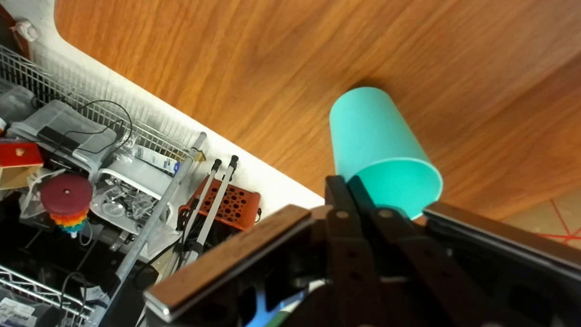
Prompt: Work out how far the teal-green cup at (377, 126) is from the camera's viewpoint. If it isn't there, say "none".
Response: 6.7 inches

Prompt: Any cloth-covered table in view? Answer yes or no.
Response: no

